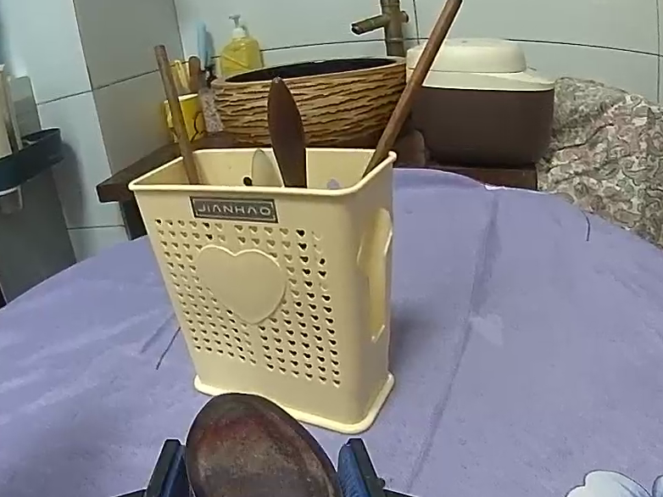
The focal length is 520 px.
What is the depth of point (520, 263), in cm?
43.6
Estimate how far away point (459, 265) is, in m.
0.450
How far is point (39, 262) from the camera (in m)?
1.042
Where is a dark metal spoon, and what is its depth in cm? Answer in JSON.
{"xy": [264, 480], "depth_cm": 11.2}
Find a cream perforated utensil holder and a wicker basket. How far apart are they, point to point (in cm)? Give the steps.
Cream perforated utensil holder: pixel (274, 277), depth ~ 27.2 cm
Wicker basket: pixel (345, 105), depth ~ 78.6 cm
Gap in the image plane ~ 34.9 cm
Depth gap = 78.6 - 27.2 = 51.4 cm
Total distance = sqrt(gap in the image plane**2 + depth gap**2) = sqrt(34.9**2 + 51.4**2) = 62.1 cm
